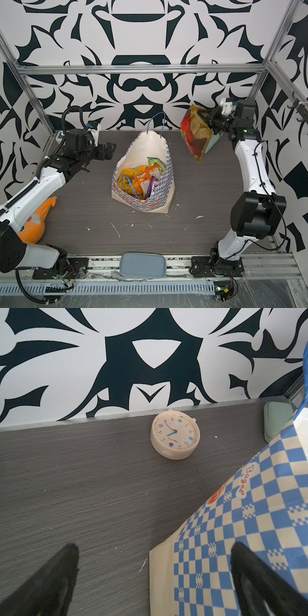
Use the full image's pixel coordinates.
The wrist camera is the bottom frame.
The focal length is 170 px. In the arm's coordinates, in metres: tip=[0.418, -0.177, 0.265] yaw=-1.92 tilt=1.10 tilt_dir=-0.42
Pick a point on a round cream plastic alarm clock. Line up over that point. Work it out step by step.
Round cream plastic alarm clock: at (175, 437)
Where the gripper would land: (129, 578)
Error right in the picture ≈ 0.092 m
Error up in the picture ≈ 0.272 m
Picture right, in the arm's axes = (cos(yaw), sin(yaw)) = (cos(-1.92), sin(-1.92)) = (-0.342, -0.940)
Picture up, in the arm's axes = (-sin(yaw), cos(yaw)) = (0.940, -0.342)
Move = error right × picture right + error up × picture up = 0.092 × (-0.342, -0.940) + 0.272 × (0.940, -0.342) = (0.224, -0.180) m
Target = tip + move = (0.418, -0.177) + (0.224, -0.180) = (0.642, -0.357) m
Distance to move = √(0.224² + (-0.180)²) = 0.287 m
Lined up before the move (within 0.02 m)? 0.287 ≥ 0.02, so no
